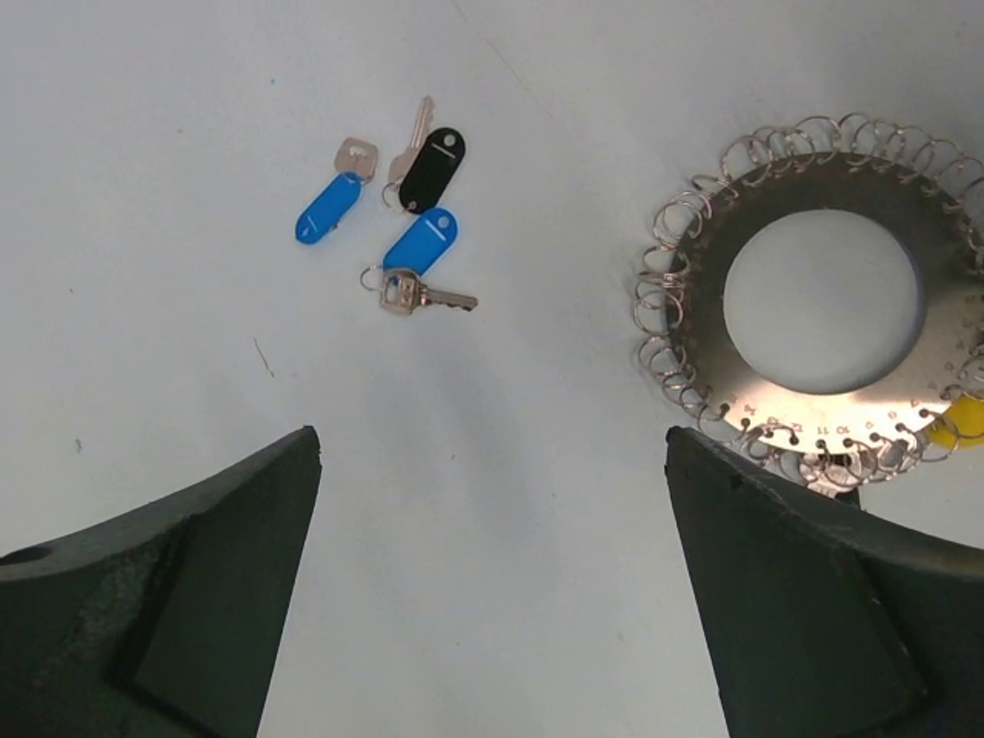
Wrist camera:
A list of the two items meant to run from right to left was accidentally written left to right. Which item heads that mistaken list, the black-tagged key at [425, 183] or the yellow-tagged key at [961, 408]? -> the black-tagged key
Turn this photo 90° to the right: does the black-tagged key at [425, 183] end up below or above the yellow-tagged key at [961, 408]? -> above
